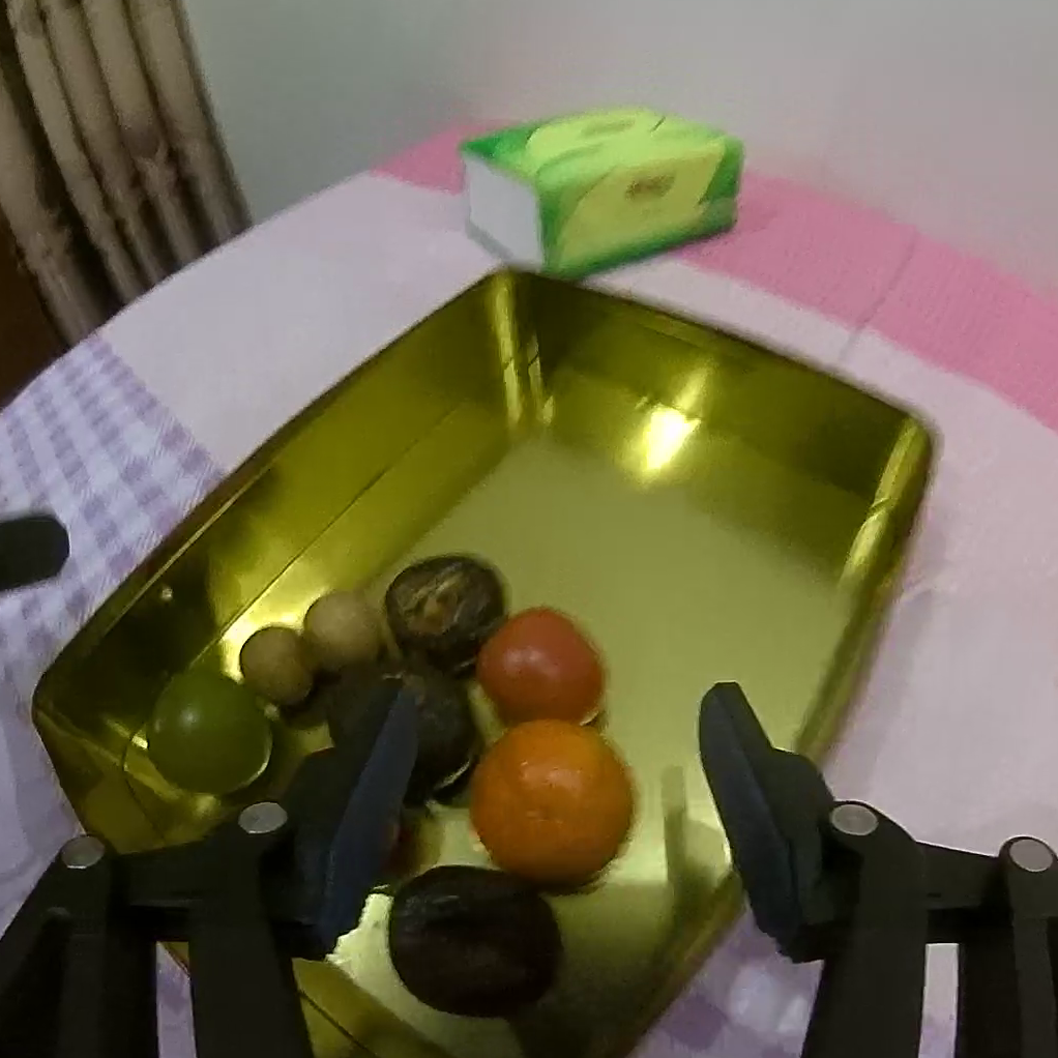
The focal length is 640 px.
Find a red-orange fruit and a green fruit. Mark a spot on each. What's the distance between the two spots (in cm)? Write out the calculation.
Red-orange fruit: pixel (540, 667), depth ≈ 15.8 cm
Green fruit: pixel (209, 734), depth ≈ 14.7 cm
Gap across the image ≈ 9.1 cm
Depth gap = 15.8 − 14.7 = 1.1 cm
Straight-line distance = √(gap across the image² + depth gap²) = √(9.1² + 1.1²) = 9.2 cm
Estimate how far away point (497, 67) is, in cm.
46.3
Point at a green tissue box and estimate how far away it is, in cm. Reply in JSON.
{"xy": [605, 189], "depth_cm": 28.2}
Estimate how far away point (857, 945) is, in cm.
5.2
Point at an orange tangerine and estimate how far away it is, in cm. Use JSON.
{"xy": [552, 795], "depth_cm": 13.2}
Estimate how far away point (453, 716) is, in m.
0.154
